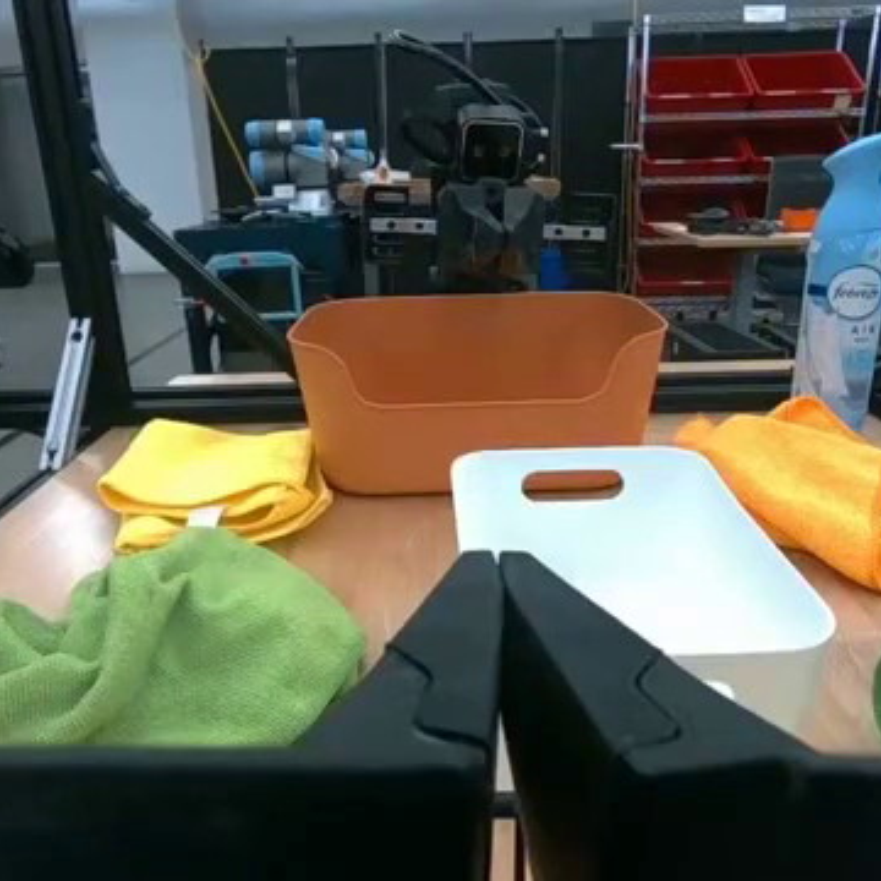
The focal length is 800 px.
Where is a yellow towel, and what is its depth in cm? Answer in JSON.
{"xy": [192, 466], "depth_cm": 61.2}
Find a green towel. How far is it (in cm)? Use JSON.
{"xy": [204, 649], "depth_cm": 35.8}
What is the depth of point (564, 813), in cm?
7.4
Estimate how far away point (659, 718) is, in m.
0.06
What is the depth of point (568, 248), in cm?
59.4
